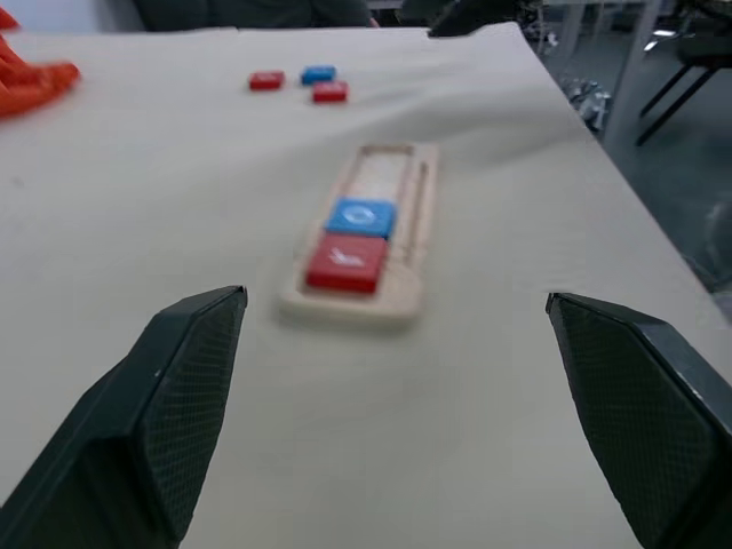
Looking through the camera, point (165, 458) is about 6 cm away.
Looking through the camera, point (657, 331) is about 7 cm away.
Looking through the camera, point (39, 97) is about 38 cm away.
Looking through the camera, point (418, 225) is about 22 cm away.
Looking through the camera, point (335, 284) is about 18 cm away.
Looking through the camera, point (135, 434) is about 6 cm away.
